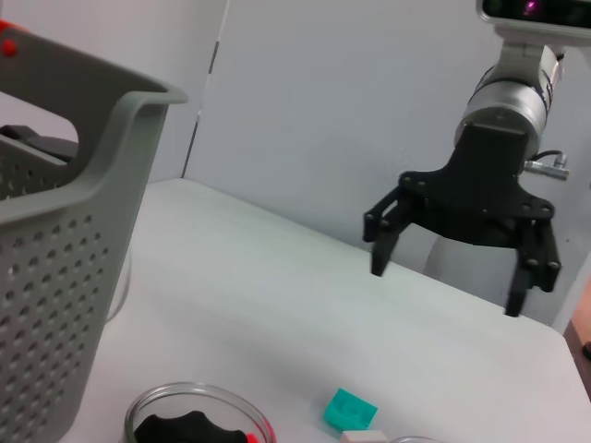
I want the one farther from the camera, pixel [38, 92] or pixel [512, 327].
pixel [512, 327]

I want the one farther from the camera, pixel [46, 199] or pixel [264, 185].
pixel [264, 185]

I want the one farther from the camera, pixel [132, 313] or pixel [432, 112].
pixel [432, 112]

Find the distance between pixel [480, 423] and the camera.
0.453 m

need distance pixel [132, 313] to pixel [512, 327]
0.476 m

